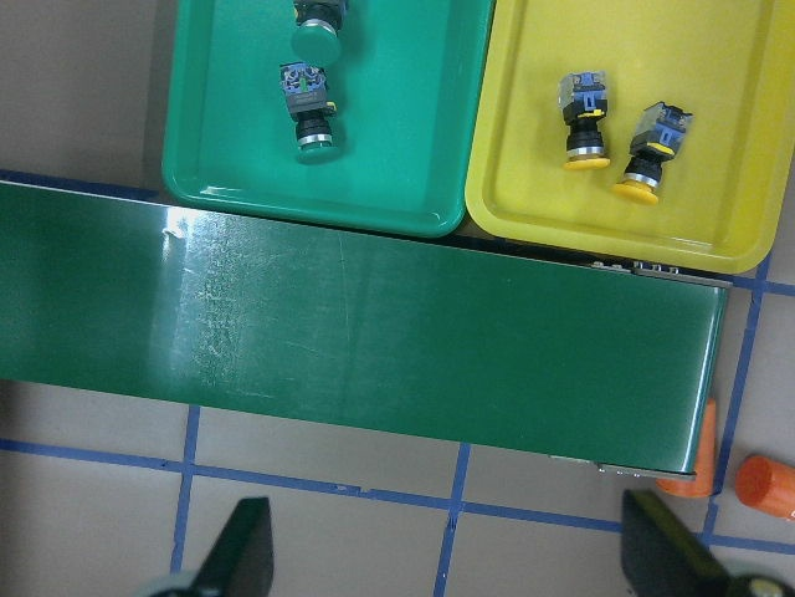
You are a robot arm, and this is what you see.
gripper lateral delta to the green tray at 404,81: 9 millimetres left
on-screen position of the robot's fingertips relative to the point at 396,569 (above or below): above
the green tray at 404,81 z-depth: 496 millimetres
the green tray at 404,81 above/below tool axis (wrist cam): 205 millimetres up
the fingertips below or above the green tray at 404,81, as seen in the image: below
